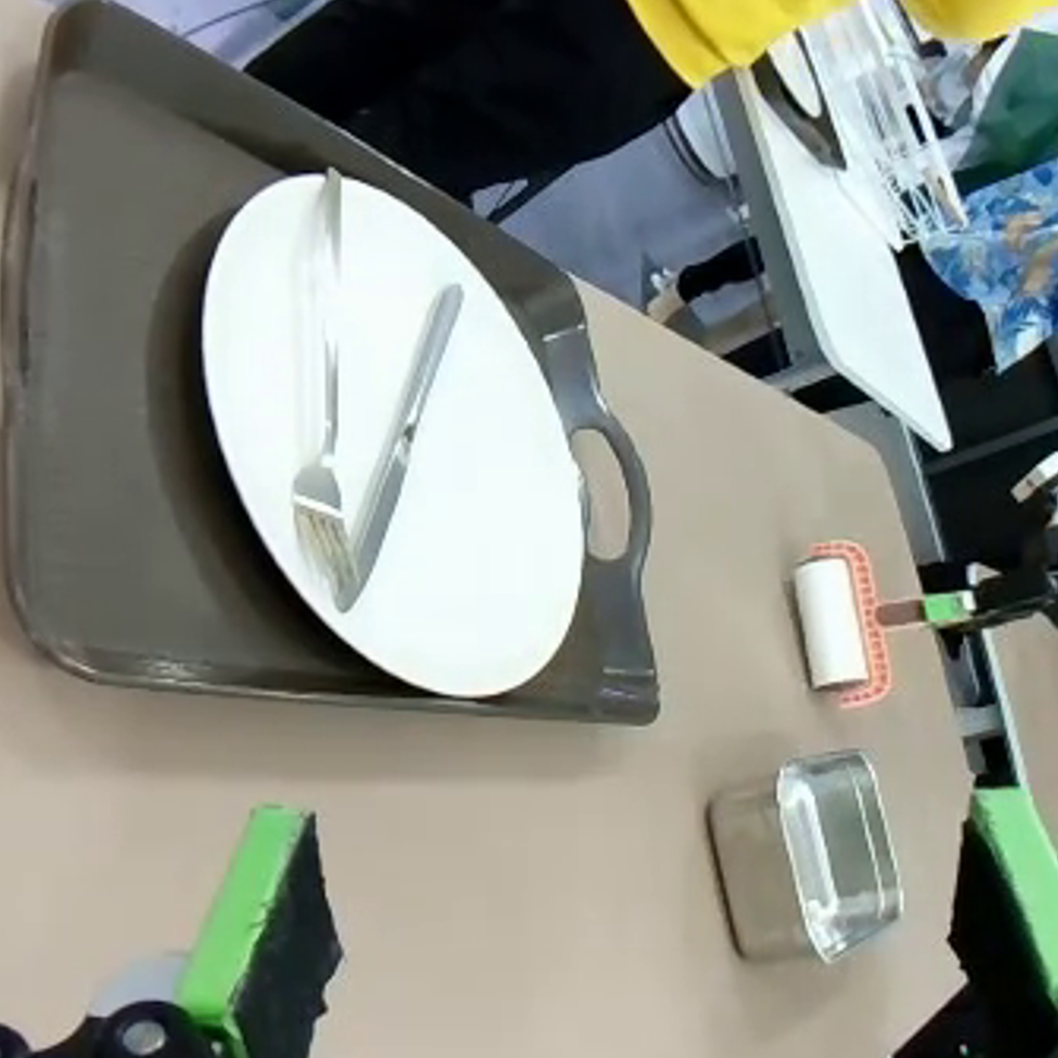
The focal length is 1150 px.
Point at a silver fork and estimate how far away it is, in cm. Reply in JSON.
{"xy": [317, 491], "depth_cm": 46.2}
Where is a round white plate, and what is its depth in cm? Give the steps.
Location: (462, 611)
Edges: (258, 196), (526, 679)
Apparent size = √((526 − 258)² + (679 − 196)²) = 552 px
Real size ≈ 25.1 cm
Distance from the camera = focal length × real size ÷ apparent size = 1150 × 25.1 ÷ 552 = 52.3 cm
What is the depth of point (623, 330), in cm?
80.7
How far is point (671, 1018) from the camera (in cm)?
57.9
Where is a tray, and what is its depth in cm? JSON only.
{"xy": [146, 585], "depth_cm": 38.5}
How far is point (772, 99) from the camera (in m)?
1.584
